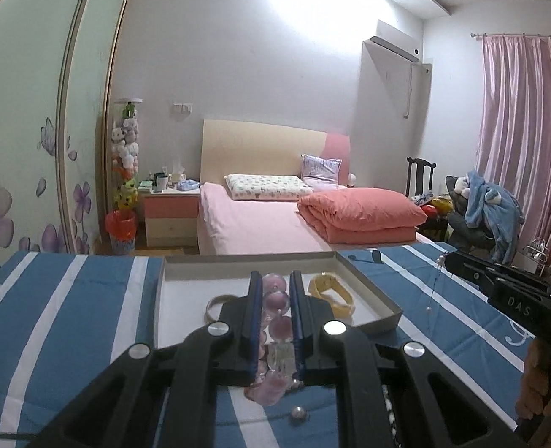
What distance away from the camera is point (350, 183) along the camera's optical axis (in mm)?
2608

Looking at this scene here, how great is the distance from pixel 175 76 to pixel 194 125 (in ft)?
1.58

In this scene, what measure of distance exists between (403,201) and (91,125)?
7.347ft

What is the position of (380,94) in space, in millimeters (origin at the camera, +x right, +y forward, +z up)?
(1211, 2536, 1479)

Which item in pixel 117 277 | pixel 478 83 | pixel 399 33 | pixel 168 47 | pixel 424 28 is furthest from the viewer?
pixel 424 28

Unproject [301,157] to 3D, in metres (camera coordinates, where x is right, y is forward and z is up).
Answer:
(0.248, 2.380, 0.622)

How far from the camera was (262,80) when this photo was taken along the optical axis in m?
2.11

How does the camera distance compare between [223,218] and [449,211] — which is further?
[449,211]

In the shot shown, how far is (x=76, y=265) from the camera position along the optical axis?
36.9 centimetres

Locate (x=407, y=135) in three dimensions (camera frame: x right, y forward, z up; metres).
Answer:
(1.685, 2.856, 1.116)

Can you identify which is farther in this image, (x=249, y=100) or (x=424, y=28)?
(x=424, y=28)

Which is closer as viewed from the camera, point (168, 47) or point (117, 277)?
point (117, 277)

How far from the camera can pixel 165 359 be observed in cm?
6.8

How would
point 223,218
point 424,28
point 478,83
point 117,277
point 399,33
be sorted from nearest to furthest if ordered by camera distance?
1. point 117,277
2. point 223,218
3. point 478,83
4. point 399,33
5. point 424,28

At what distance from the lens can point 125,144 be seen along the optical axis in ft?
5.70

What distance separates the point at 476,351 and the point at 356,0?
3299 millimetres

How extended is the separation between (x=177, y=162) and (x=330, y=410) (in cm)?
224.0

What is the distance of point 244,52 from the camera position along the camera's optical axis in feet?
6.41

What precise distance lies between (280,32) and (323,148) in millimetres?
1247

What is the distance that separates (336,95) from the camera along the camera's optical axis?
238.1cm

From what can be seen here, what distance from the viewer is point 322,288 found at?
0.41 m

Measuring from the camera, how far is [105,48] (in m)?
1.34

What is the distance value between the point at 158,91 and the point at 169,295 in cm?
210.7
